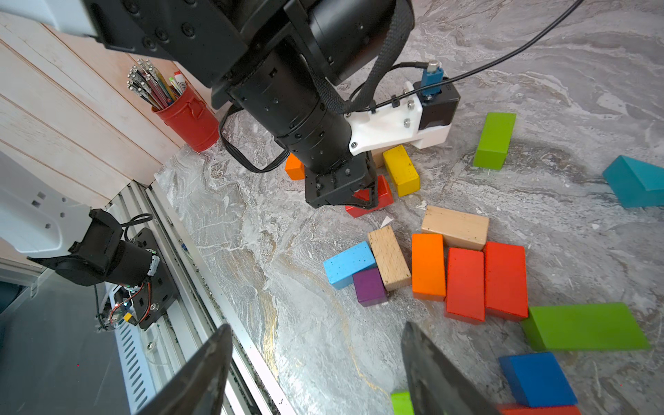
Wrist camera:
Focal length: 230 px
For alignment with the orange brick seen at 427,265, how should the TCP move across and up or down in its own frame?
11.0 cm right, 7.0 cm down.
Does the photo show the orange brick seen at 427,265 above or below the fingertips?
Above.
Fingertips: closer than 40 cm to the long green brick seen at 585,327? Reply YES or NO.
YES.
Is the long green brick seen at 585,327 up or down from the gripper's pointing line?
Down.
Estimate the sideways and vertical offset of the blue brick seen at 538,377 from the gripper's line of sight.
16.4 cm right, 9.7 cm down.
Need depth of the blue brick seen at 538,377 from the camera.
Around 17.3 cm.
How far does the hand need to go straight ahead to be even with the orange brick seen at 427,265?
Around 12.4 cm.
